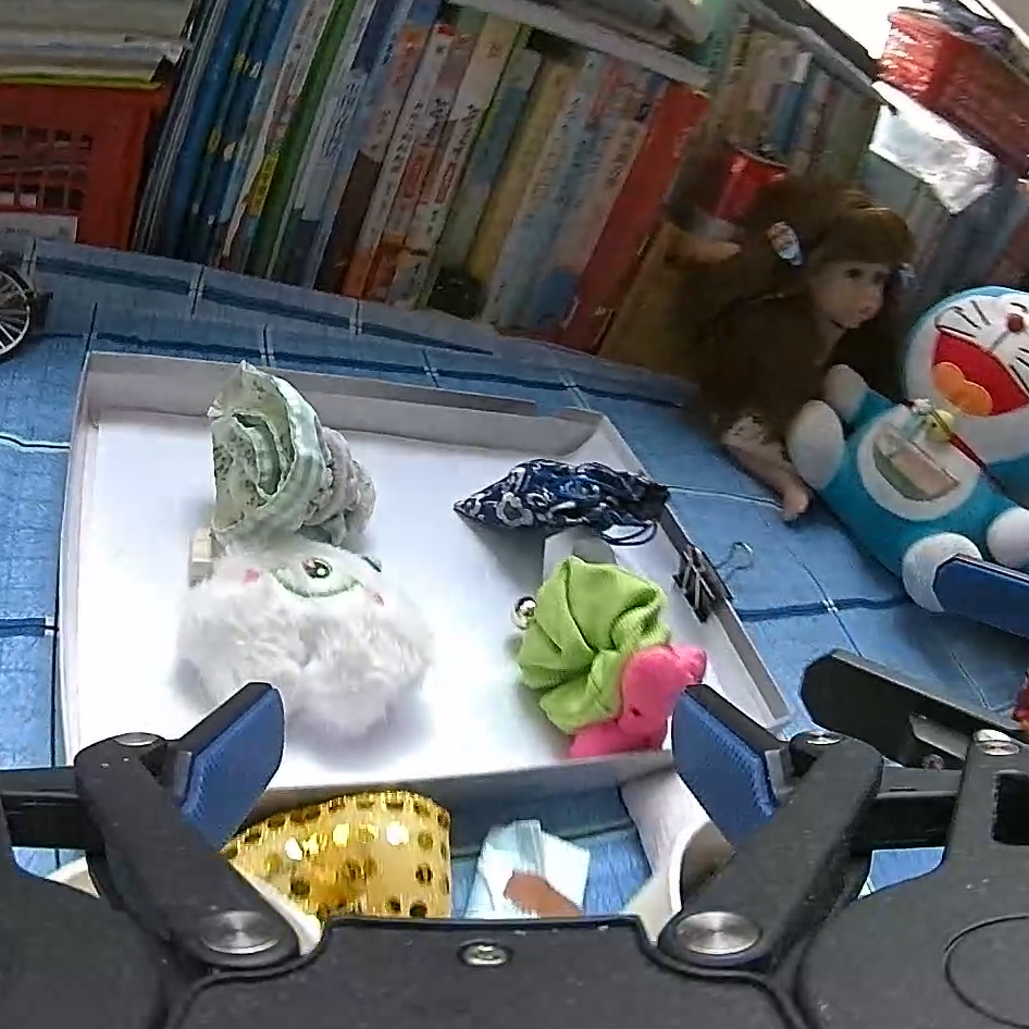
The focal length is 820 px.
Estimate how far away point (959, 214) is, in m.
0.622
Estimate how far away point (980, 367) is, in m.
0.491
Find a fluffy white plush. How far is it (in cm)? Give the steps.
Position in the image: (304, 618)
Endpoints: (188, 603), (429, 663)
Apparent size = √((429 − 188)² + (663 − 603)²) = 248 px
True size ≈ 9.1 cm
Distance = focal length × true size ÷ apparent size = 820 × 9.1 ÷ 248 = 30.1 cm
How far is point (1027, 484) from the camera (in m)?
0.483
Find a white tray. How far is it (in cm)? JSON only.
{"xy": [473, 726], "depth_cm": 32.1}
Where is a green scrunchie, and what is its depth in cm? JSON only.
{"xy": [599, 612], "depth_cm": 31.4}
